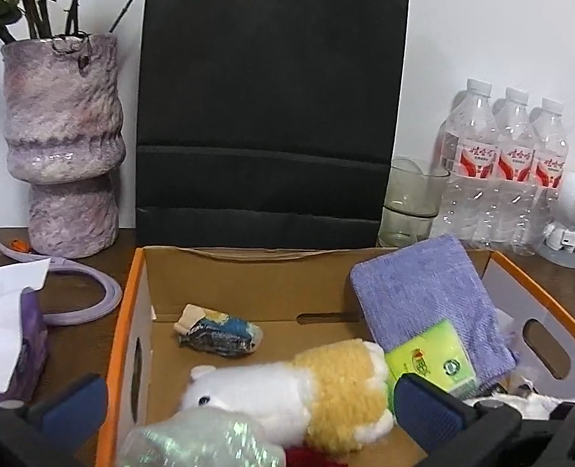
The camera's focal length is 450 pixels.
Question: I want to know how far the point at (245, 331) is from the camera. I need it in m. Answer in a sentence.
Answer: That's 0.338 m.

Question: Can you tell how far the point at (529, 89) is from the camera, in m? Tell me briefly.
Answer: Close to 0.542 m.

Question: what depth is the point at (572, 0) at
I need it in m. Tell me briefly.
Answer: Around 0.489 m.

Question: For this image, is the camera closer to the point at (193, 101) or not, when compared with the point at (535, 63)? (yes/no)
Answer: yes

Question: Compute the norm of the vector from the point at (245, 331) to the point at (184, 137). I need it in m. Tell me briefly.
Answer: Approximately 0.196 m.

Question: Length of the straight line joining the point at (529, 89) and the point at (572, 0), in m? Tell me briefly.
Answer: Looks like 0.166 m.

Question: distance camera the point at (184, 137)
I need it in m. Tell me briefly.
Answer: Roughly 0.416 m.

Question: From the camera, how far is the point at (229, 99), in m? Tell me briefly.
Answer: Looks like 0.410 m.

